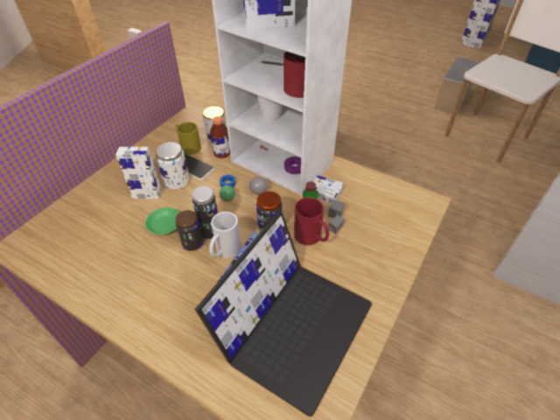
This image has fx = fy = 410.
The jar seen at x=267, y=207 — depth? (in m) Its depth is about 1.06 meters.
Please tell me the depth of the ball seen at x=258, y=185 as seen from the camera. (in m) It's 1.21 meters away.
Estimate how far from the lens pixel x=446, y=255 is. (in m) The camera is 2.12 meters from pixel x=446, y=255.
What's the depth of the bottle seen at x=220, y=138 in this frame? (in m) The bottle seen at x=220, y=138 sits about 1.32 meters away.
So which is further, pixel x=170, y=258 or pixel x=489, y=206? Pixel x=489, y=206 is further.
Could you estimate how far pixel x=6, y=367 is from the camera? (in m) It's about 1.73 meters away.
